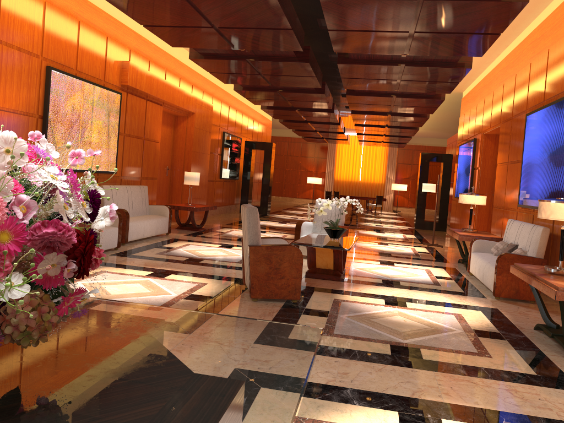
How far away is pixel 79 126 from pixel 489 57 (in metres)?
8.20

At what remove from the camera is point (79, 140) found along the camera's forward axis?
25.0 ft

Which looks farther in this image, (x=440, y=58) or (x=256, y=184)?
(x=256, y=184)

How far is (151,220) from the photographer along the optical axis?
8717 millimetres

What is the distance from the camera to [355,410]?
108 inches

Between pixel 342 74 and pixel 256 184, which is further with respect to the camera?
pixel 256 184

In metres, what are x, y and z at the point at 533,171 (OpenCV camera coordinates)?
(3.64, -0.29, 7.04)

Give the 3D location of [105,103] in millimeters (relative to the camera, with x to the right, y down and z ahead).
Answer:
(-2981, -1498, 8241)

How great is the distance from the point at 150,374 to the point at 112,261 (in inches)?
220

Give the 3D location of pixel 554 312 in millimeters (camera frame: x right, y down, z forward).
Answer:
(3109, 1374, 5559)

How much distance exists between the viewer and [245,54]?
8.48 m

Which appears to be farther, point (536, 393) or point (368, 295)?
point (368, 295)

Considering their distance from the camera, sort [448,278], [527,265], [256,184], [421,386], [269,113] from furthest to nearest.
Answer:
[256,184] → [269,113] → [448,278] → [527,265] → [421,386]

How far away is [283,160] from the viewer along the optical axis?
93.1ft

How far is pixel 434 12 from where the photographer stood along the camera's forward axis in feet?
18.1

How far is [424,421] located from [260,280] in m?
2.49

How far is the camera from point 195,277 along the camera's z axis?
19.3 feet

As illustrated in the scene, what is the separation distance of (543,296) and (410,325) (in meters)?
2.92

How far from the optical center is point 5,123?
612cm

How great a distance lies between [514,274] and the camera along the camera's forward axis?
4.84m

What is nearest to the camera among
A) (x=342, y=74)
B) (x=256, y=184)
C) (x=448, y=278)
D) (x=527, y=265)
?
(x=527, y=265)

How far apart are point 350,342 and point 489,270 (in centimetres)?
319

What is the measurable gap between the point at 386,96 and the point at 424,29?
4.82 meters
